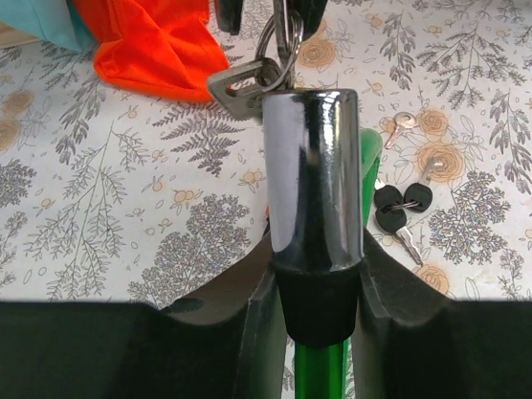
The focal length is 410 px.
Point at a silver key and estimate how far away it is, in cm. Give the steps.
Location: (405, 235)
Endpoints: (400, 230), (423, 261)
Size in pixels = √((423 − 400)² + (261 − 230)²) = 39 px
Physical size ≈ 3.0 cm
Depth = focal length × physical size ÷ size in pixels = 410 × 3.0 ÷ 39 = 31.5 cm
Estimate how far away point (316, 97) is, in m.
0.083
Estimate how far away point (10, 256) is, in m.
0.329
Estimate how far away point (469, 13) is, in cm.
44.2
